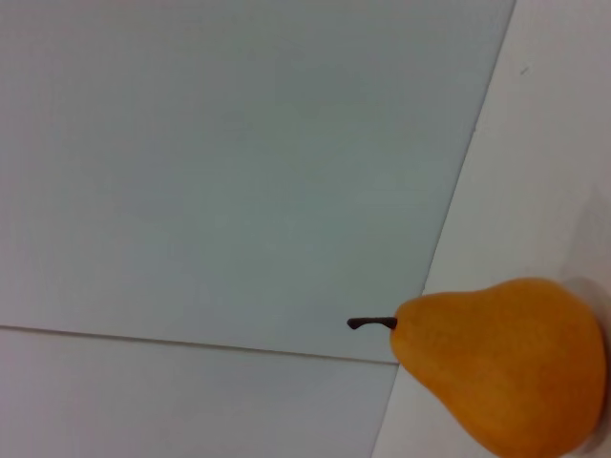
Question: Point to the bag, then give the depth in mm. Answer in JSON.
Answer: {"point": null, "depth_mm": null}

